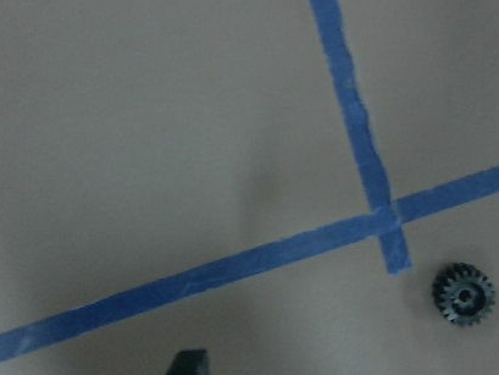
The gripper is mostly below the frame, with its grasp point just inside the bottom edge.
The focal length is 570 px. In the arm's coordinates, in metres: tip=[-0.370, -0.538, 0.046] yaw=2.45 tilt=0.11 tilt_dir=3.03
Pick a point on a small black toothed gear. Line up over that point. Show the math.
Small black toothed gear: at (465, 294)
Where the gripper would land: (354, 297)
Offset right in the image ≈ 0.043 m
Offset up in the image ≈ 0.000 m
Image right, in the arm's axes = (cos(yaw), sin(yaw)) = (cos(2.45), sin(2.45)) = (-0.770, 0.638)
Image up, in the arm's axes = (-sin(yaw), cos(yaw)) = (-0.638, -0.770)
Move = offset right · image right + offset up · image up = 0.043 · (-0.770, 0.638) + 0.000 · (-0.638, -0.770) = (-0.033, 0.027) m
New position = tip + move = (-0.370, -0.538) + (-0.033, 0.027) = (-0.403, -0.511) m
Length of the move = √((-0.033)² + 0.027²) = 0.043 m
Lined up before the move (within 0.02 m)? 0.043 ≥ 0.02, so no
